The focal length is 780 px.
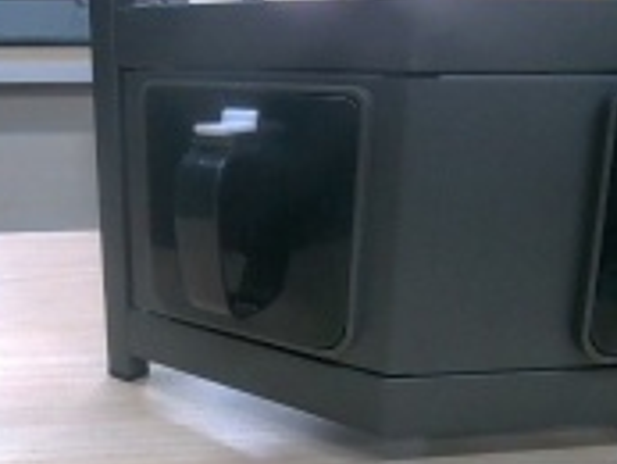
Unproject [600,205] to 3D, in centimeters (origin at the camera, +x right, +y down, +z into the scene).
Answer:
(8.3, -0.7, 24.1)

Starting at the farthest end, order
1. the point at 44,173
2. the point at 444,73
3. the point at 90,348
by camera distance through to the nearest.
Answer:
the point at 44,173 > the point at 90,348 > the point at 444,73

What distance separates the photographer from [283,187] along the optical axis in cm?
23.9

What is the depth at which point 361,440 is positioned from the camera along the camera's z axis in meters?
0.255

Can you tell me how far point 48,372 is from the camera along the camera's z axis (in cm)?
28.6

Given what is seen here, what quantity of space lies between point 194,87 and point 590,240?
0.129 m

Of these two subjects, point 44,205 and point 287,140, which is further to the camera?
point 44,205

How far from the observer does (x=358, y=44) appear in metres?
0.220

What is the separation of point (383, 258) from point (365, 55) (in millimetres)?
56

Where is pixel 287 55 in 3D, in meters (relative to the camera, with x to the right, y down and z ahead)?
(-0.007, -0.052, 0.233)

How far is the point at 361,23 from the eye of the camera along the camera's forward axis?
0.218 m

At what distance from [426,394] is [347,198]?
0.063 meters

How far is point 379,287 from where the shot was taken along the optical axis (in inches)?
8.94

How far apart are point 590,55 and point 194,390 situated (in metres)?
0.165

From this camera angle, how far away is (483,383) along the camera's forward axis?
242 mm

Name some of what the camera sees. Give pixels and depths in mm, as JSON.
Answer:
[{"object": "grey angular tray", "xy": [504, 51], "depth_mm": 223}]

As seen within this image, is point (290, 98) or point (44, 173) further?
point (44, 173)

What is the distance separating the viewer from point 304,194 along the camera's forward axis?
23.7 centimetres
